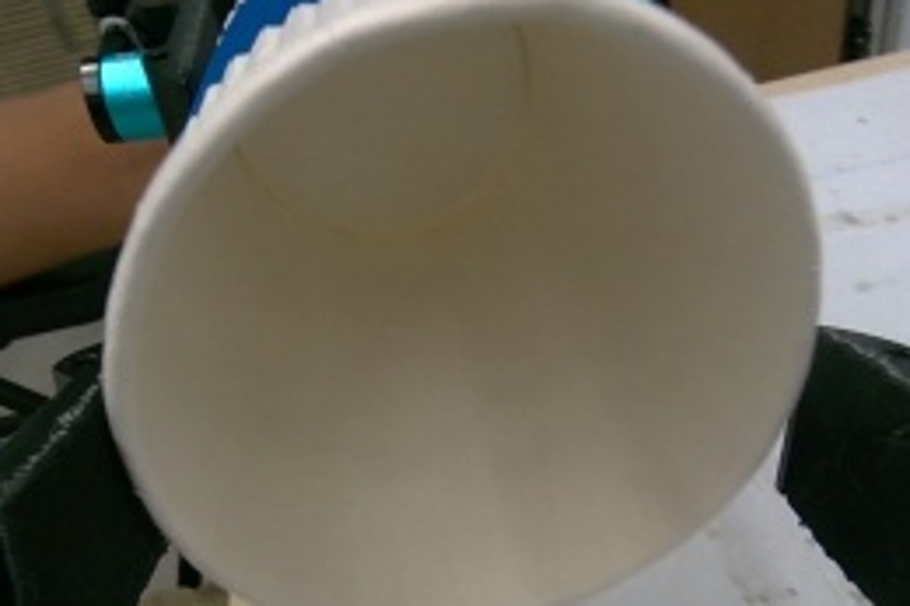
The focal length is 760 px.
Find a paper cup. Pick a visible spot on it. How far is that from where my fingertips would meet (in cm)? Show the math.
Where the fingertips would meet: pixel (483, 470), depth ≈ 11.2 cm
Paper cup: pixel (463, 303), depth ≈ 13.9 cm
Forward = object depth - fingertip depth = 13.9 - 11.2 = 2.7 cm
Right of the fingertips ≈ -0.1 cm
Down from the fingertips ≈ -2.9 cm
Total distance = sqrt(forward^2 + right^2 + down^2) = sqrt(2.7^2 + (-0.1)^2 + (-2.9)^2) = 4.0 cm
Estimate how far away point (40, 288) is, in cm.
37.1
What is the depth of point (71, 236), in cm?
35.6
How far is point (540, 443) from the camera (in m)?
0.117
